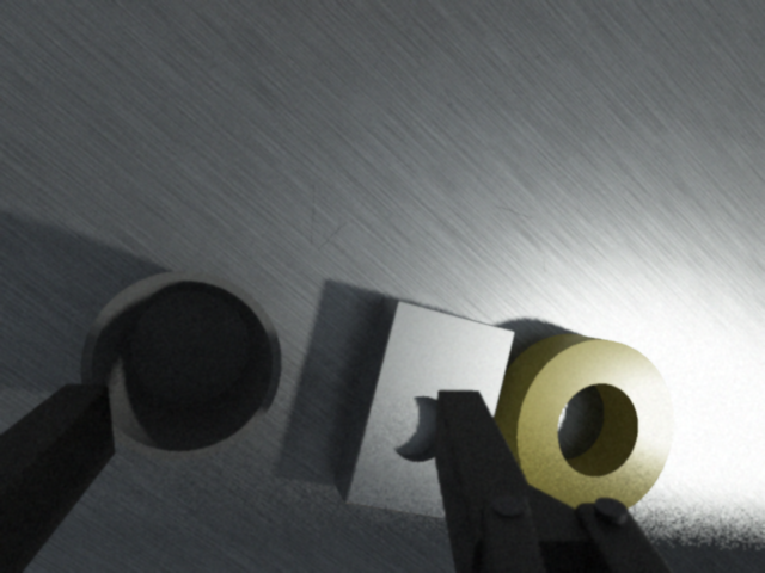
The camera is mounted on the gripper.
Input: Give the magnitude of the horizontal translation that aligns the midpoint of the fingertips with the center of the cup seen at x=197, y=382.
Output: about 0.022 m
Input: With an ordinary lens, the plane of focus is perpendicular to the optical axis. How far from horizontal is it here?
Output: about 16 deg
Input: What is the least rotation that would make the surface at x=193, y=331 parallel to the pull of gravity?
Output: about 90 deg
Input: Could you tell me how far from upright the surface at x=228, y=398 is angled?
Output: about 11 deg
